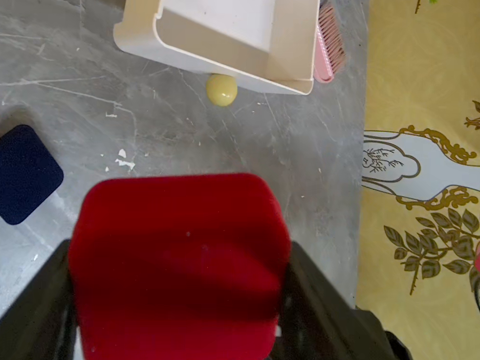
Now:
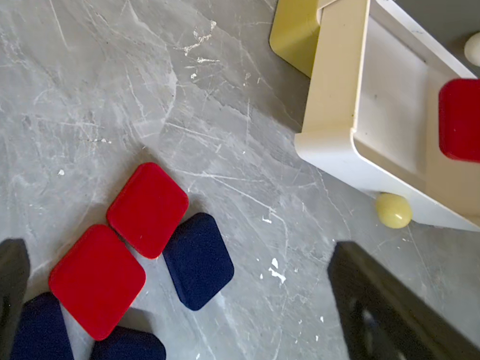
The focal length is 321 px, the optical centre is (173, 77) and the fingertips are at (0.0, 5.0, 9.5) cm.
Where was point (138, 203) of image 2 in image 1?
out of view
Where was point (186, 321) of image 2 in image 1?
[17, 231]
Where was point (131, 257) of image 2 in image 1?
out of view
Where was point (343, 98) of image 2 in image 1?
out of view
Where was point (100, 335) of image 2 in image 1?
out of view
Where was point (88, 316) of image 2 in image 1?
out of view
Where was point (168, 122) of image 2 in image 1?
out of view
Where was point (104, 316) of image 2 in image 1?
out of view
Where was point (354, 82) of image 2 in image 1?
out of view
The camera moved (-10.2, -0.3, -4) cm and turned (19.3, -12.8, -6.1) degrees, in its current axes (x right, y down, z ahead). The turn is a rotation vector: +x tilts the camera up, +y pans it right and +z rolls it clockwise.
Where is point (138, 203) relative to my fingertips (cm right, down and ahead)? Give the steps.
In image 1: out of view, so can't triangulate
Depth by eye ≈ 26.4 cm
Right of the camera ≈ -2.9 cm
Down from the camera ≈ 9.8 cm
Offset = (right, down, depth) - fingertips = (-2.9, 9.8, 26.4) - (0.0, 5.0, 9.5) = (-2.9, 4.8, 16.9) cm
Would closing now pinch that exact spot? no
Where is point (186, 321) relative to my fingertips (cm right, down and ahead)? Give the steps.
In image 1: (17, 231)
Lens distortion: small
Without the rotation = (17, 231) rotated by (-19.3, 12.8, 6.1) degrees = (49, 352)
Shift in x = 49 - 186 = -137 px
Pixels from centre = 49 - 173 = -124 px
Depth = (focal length * move right - pixels from centre * move ahead) / shift = (321 * (-10.2) - (-124) * (-4)) / (-137) = (-3274.2 - 496) / (-137) = -3770.2 / (-137) = 27.5 cm
Right of the camera ≈ 1.1 cm
Down from the camera ≈ 19.6 cm
Offset = (right, down, depth) - fingertips = (1.1, 19.6, 27.5) - (0.0, 5.0, 9.5) = (1.1, 14.6, 18.0) cm
Would closing now pinch that exact spot? no
